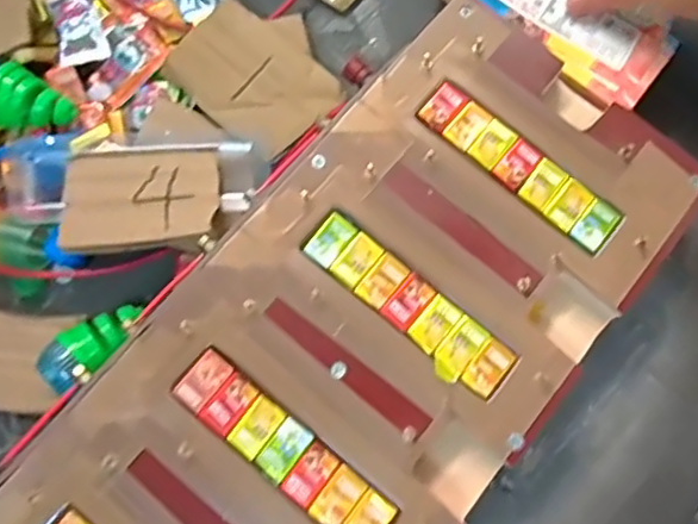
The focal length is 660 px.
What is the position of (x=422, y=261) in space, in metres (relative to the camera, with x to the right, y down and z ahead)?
(0.038, -0.001, 0.339)

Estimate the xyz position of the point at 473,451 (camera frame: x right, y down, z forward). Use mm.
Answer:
(61, 92, 329)

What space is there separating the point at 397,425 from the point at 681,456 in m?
0.184

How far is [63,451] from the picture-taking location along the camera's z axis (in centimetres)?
33.4

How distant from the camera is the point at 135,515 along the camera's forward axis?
0.325 m

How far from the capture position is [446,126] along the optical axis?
35.1 centimetres

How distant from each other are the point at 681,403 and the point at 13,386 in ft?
1.237

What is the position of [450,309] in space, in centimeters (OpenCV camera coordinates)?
(5.2, 2.3, 33.4)

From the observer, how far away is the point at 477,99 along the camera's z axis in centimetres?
35.3

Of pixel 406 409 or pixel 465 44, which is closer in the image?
pixel 406 409

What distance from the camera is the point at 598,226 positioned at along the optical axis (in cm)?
33.6

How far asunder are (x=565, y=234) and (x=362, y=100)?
0.130 meters

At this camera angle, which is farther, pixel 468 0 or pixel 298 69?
pixel 298 69

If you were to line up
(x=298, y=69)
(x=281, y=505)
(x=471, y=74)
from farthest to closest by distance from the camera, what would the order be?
1. (x=298, y=69)
2. (x=471, y=74)
3. (x=281, y=505)

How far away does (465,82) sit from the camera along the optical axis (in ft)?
1.166

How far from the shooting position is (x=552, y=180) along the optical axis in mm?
342

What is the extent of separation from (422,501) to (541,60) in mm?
238

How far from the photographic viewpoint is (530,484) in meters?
0.375

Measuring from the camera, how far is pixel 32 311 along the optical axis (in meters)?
0.401

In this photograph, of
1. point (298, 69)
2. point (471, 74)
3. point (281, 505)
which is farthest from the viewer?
point (298, 69)

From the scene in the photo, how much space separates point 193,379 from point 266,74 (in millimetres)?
185

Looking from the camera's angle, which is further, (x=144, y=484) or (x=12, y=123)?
(x=12, y=123)

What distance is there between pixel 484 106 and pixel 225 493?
0.762 feet
